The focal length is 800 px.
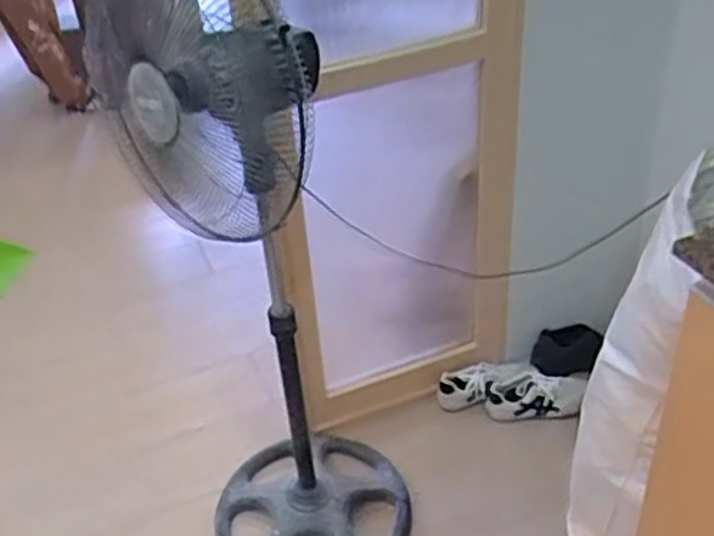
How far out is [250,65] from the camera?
0.940m

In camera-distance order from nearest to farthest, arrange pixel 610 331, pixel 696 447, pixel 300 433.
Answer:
pixel 696 447 → pixel 610 331 → pixel 300 433

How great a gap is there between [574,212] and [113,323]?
112.9 centimetres

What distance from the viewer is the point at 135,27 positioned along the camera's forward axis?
100.0cm

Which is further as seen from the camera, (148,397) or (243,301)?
(243,301)

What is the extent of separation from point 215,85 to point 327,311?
114.0cm

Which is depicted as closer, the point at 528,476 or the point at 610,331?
the point at 610,331

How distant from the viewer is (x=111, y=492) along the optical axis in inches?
68.63

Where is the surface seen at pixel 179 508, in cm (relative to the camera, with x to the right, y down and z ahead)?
(-36.7, 49.7, 164.6)

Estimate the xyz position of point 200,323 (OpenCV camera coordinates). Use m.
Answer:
(-0.442, 0.155, 2.236)

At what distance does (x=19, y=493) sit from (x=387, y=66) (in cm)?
115.4

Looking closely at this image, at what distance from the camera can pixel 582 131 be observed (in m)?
1.238

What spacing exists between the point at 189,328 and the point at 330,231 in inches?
24.03

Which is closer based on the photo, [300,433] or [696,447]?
[696,447]

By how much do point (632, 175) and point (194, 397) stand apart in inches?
45.55

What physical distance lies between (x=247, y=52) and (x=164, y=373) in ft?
3.873

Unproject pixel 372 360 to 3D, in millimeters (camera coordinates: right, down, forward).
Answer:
(39, 246, 2135)

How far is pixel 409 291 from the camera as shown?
1939mm

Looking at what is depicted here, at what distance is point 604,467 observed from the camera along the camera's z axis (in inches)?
57.15

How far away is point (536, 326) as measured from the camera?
1861 mm

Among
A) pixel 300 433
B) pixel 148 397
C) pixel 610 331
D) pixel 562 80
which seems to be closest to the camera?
pixel 562 80

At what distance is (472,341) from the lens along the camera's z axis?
1869mm

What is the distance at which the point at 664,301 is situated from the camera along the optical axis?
1.156m
